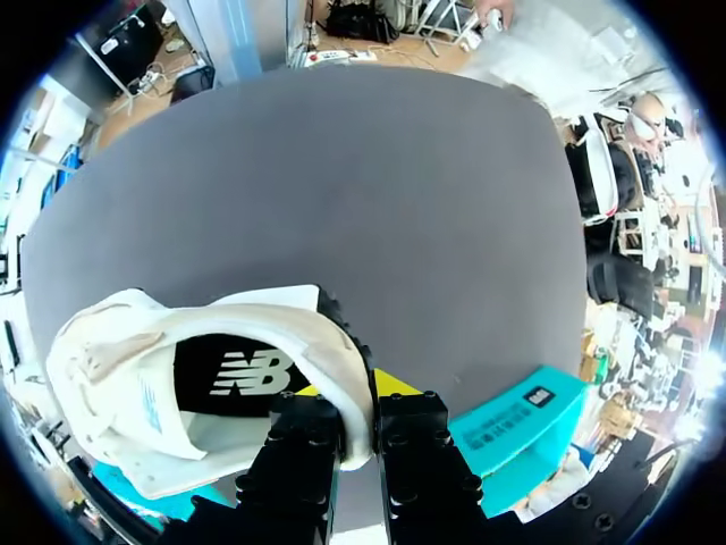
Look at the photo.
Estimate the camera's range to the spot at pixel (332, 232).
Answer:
About 11.7 inches
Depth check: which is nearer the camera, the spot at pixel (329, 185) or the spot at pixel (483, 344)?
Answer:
The spot at pixel (329, 185)
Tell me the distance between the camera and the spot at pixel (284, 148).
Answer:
About 10.9 inches
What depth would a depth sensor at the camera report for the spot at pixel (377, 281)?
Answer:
About 12.4 inches
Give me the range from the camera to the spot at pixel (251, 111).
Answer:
About 10.2 inches
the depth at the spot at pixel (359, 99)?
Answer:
About 11.4 inches
